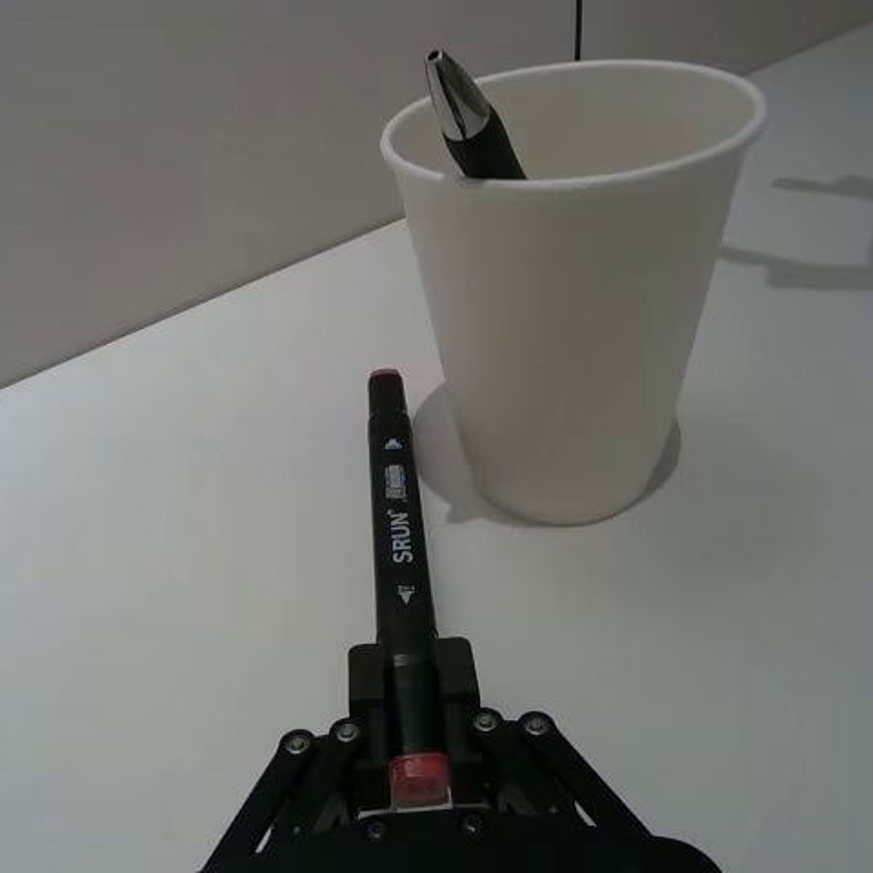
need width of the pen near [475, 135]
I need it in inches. 0.4
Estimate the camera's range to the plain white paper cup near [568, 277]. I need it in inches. 6.2
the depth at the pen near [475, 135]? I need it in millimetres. 140
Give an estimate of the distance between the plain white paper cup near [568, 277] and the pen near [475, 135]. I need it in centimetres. 3.7
